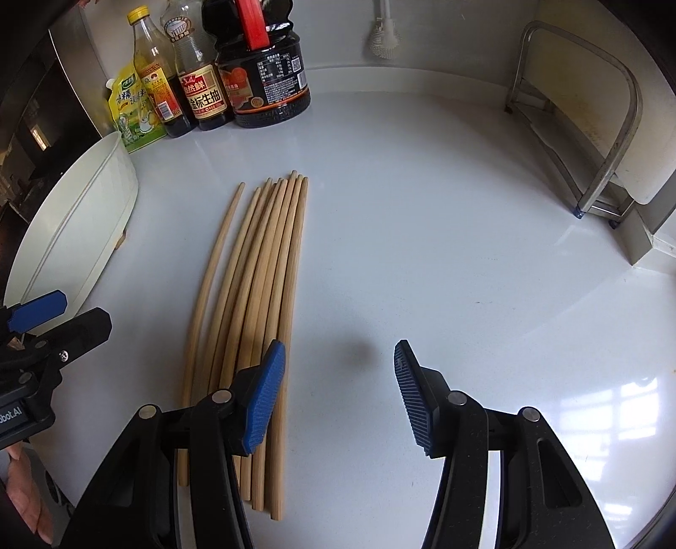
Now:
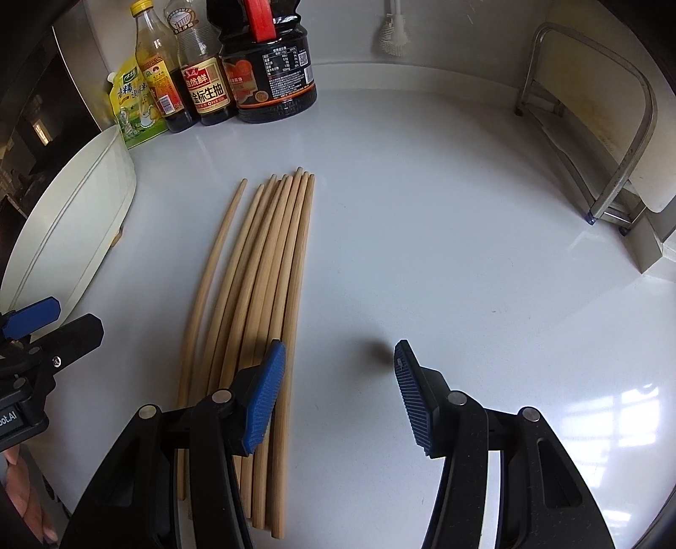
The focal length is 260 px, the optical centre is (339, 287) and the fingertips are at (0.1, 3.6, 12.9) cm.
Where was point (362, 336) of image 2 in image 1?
[358, 334]
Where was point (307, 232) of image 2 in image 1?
[301, 232]
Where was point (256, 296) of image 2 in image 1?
[254, 295]
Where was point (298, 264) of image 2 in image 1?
[293, 263]
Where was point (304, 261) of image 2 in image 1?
[299, 260]
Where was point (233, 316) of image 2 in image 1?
[232, 315]
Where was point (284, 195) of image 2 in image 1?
[280, 197]
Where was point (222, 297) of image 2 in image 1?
[222, 297]
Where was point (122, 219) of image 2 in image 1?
[125, 222]
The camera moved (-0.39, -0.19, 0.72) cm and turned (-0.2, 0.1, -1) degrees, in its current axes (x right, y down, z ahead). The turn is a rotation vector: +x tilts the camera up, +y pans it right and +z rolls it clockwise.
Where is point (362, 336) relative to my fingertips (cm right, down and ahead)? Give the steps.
Match in image 1: (358, 334)
Lens distortion: small
Without the rotation = (358, 334) rotated by (0.2, -0.1, 1) degrees = (357, 333)
Parallax in x = 357 − 362 = -5 px, too small to triangulate
Depth by eye ≈ 13.2 cm
Right of the camera = (x − centre x) × depth / focal length = (362 − 339) × 13.2 / 260 = 1.2 cm
Down from the camera = (y − centre y) × depth / focal length = (336 − 287) × 13.2 / 260 = 2.5 cm
Offset = (right, down, depth) − fingertips = (1.2, 2.5, 13.2) − (0.1, 3.6, 12.9) = (1.1, -1.1, 0.3) cm
Is that point where the fingertips would close? maybe
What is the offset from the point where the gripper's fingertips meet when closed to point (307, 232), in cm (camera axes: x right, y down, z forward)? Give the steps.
Match in image 1: (301, 232)
Lens distortion: small
Without the rotation = (301, 232) rotated by (0.2, -0.1, 1) degrees = (301, 230)
Parallax in x = 301 − 307 = -6 px, too small to triangulate
Depth by eye ≈ 16.3 cm
Right of the camera = (x − centre x) × depth / focal length = (307 − 339) × 16.3 / 260 = -2.0 cm
Down from the camera = (y − centre y) × depth / focal length = (232 − 287) × 16.3 / 260 = -3.4 cm
Offset = (right, down, depth) − fingertips = (-2.0, -3.4, 16.3) − (0.1, 3.6, 12.9) = (-2.1, -7.0, 3.4) cm
Is that point where the fingertips would close? no
